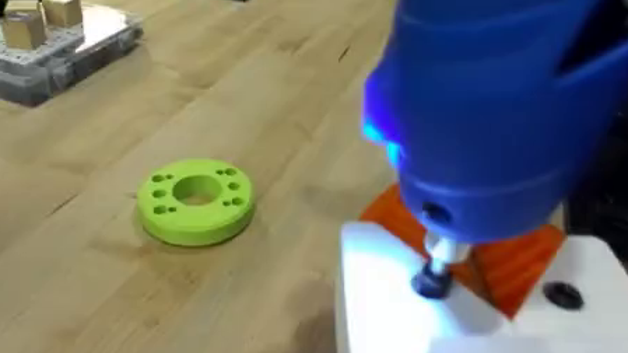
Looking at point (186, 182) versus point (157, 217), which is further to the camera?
point (186, 182)

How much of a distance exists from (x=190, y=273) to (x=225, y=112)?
0.725ft

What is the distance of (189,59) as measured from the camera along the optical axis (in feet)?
2.06

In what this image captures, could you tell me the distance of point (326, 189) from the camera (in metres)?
0.45

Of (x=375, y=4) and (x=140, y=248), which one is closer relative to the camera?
(x=140, y=248)

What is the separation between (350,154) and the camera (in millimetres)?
494

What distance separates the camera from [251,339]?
12.71 inches

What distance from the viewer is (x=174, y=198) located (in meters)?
0.39

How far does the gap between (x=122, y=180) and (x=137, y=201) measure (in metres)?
0.06

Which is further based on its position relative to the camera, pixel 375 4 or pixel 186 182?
pixel 375 4

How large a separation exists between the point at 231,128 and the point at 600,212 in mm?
344

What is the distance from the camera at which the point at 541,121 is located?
0.349 ft

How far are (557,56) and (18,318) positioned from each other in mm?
339

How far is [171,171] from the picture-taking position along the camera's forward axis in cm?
41.5

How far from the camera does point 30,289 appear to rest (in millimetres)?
338

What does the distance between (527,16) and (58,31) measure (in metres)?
0.59

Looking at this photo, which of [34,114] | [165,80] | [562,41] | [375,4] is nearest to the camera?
[562,41]

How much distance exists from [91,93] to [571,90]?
53.1 centimetres

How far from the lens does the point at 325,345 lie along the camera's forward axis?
0.32 m

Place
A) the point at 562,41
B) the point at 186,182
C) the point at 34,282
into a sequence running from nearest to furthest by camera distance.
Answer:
the point at 562,41
the point at 34,282
the point at 186,182

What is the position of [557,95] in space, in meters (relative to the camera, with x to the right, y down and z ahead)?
(0.049, -0.016, 0.102)

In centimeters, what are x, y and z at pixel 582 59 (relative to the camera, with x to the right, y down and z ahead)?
(5.3, -2.3, 10.0)

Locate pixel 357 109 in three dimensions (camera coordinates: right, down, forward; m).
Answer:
(0.048, -0.074, 0.562)
